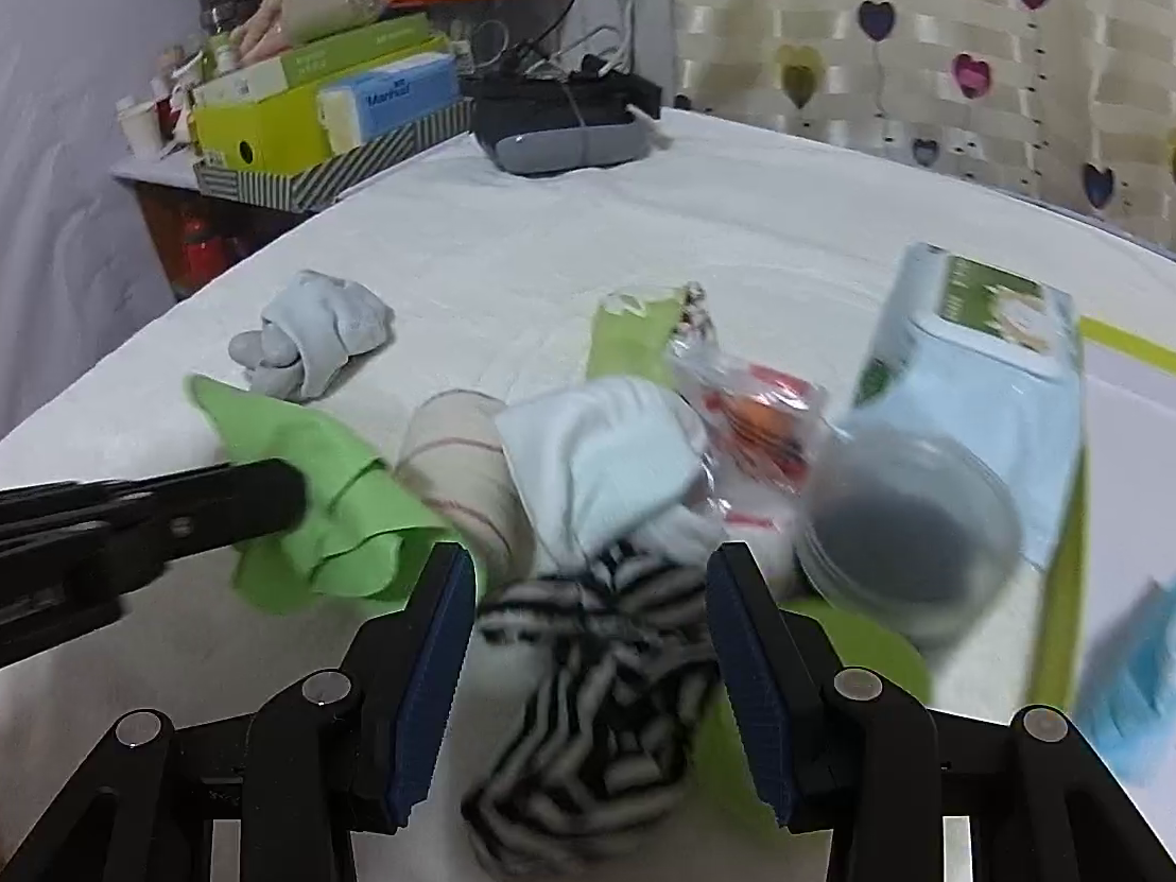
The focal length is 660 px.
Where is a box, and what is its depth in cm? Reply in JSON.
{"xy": [343, 51], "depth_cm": 57.4}
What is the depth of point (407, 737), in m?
0.072
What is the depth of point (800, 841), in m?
0.147
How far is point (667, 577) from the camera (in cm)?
18.7
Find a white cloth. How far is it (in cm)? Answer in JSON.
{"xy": [602, 453], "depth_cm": 18.6}
